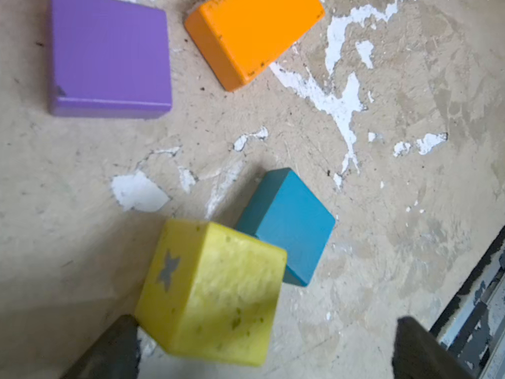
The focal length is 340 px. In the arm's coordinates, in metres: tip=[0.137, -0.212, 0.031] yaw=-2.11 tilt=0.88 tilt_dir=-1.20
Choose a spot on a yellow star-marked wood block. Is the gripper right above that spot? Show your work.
Yellow star-marked wood block: at (211, 292)
Going straight down, the gripper lands at: (263, 341)
Gap right in the picture: about -0.017 m
Gap up in the picture: about 0.014 m
Picture right, in the arm's axes = (cos(yaw), sin(yaw)) = (cos(-2.11), sin(-2.11)) = (-0.513, -0.858)
Picture up, in the arm's axes = (-sin(yaw), cos(yaw)) = (0.858, -0.513)
Move = gap right * picture right + gap up * picture up = -0.017 * (-0.513, -0.858) + 0.014 * (0.858, -0.513) = (0.021, 0.007) m
New position = tip + move = (0.137, -0.212) + (0.021, 0.007) = (0.158, -0.205) m
Length of the move = sqrt(0.021^2 + 0.007^2) = 0.022 m
Lined up (within 0.02 m)? 0.022 >= 0.02, so no
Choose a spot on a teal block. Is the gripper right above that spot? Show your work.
Teal block: at (287, 225)
Going straight down, the gripper lands at: (263, 341)
Gap right in the picture: about 0.019 m
Gap up in the picture: about 0.029 m
Picture right, in the arm's axes = (cos(yaw), sin(yaw)) = (cos(-2.11), sin(-2.11)) = (-0.513, -0.858)
Picture up, in the arm's axes = (-sin(yaw), cos(yaw)) = (0.858, -0.513)
Move = gap right * picture right + gap up * picture up = 0.019 * (-0.513, -0.858) + 0.029 * (0.858, -0.513) = (0.015, -0.031) m
New position = tip + move = (0.137, -0.212) + (0.015, -0.031) = (0.152, -0.243) m
Length of the move = sqrt(0.015^2 + (-0.031)^2) = 0.034 m
Lined up (within 0.02 m)? 0.034 >= 0.02, so no
